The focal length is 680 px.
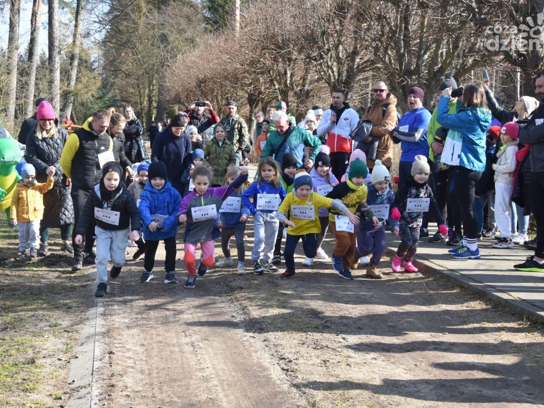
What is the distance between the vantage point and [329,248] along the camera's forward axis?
10.8 meters

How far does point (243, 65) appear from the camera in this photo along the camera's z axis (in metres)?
30.9

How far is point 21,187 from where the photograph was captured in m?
9.83

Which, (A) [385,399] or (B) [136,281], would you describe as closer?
(A) [385,399]

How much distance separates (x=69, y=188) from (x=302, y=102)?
22.6 m

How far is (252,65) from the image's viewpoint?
1199 inches

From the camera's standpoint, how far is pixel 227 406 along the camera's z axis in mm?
4714

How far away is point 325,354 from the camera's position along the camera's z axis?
18.7ft

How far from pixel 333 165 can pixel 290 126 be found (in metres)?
1.19

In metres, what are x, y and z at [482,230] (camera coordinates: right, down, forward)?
(3.42, 0.43, 11.16)

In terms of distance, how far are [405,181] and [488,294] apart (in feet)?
7.67

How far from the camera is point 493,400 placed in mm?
4763

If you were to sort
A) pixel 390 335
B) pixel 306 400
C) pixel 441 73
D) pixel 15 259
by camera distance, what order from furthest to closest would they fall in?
pixel 441 73 > pixel 15 259 > pixel 390 335 > pixel 306 400

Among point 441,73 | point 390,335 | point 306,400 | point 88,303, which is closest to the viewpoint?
point 306,400

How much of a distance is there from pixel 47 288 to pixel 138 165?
2.99 metres

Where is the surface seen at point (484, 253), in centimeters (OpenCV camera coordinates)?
(299, 70, 966)

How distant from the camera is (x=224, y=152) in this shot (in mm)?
11309

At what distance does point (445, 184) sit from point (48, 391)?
23.2 ft

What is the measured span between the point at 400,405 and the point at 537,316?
99.2 inches

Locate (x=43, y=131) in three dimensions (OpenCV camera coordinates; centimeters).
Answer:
(-325, -103, 967)

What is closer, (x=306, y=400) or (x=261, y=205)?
(x=306, y=400)

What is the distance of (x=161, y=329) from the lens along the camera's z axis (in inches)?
256
